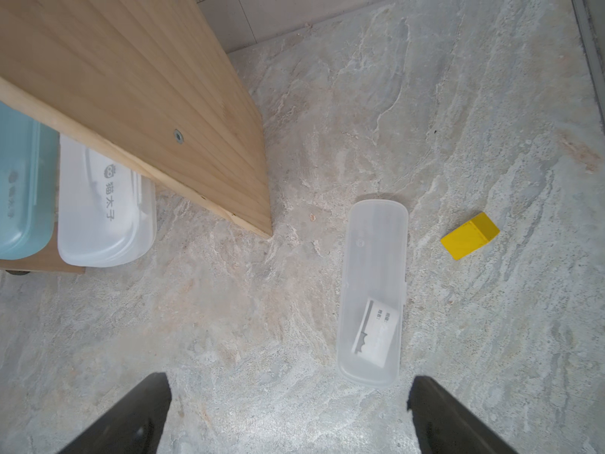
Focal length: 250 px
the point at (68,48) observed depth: 0.123m
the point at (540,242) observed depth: 0.309m
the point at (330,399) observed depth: 0.323m
